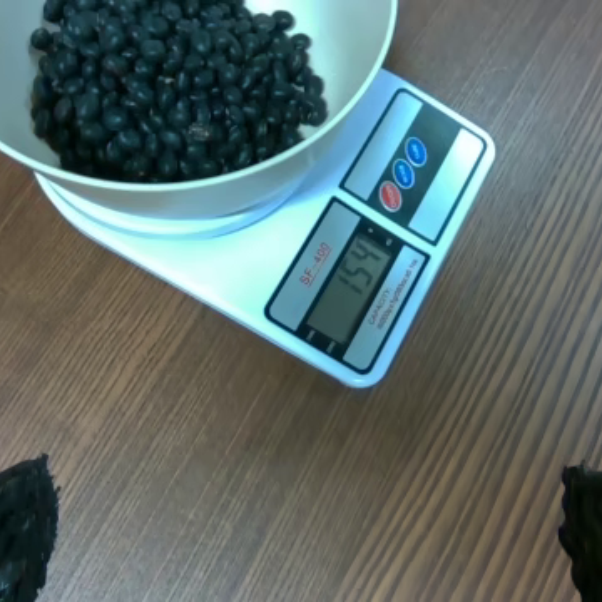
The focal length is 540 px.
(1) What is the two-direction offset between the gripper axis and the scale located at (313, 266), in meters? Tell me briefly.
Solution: You'd move 0.003 m to the left and 0.024 m down.
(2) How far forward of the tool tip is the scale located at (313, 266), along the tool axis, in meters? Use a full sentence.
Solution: The remaining forward travel before the fingers are even with the scale located at (313, 266) is 0.164 m.
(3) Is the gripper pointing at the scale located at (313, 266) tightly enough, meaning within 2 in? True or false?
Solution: true
